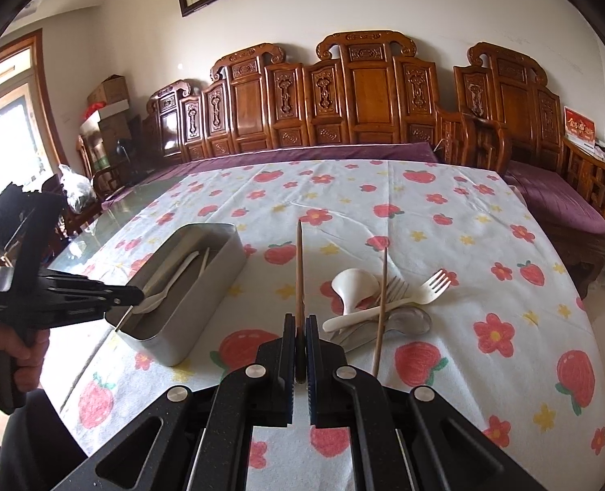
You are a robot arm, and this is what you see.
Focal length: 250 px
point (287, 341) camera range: 95 millimeters
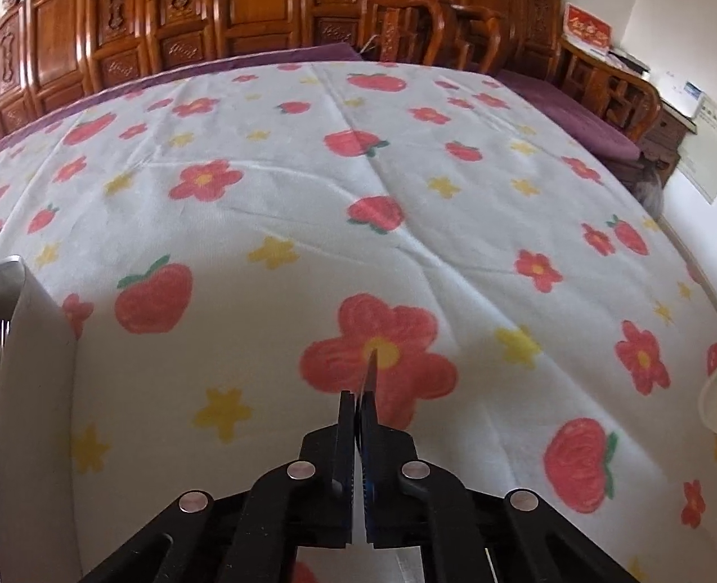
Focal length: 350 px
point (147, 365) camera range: 139 millimeters
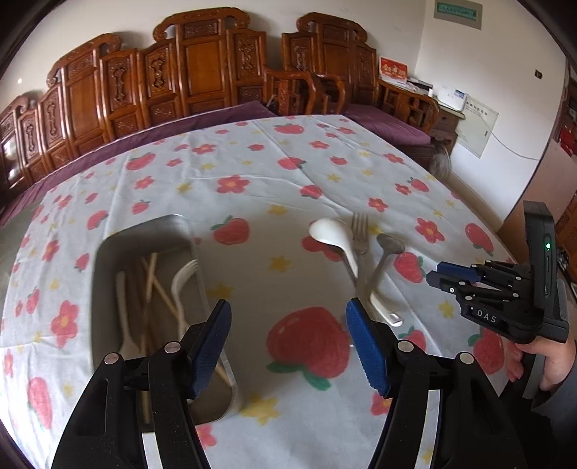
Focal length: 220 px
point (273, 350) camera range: 186 millimeters
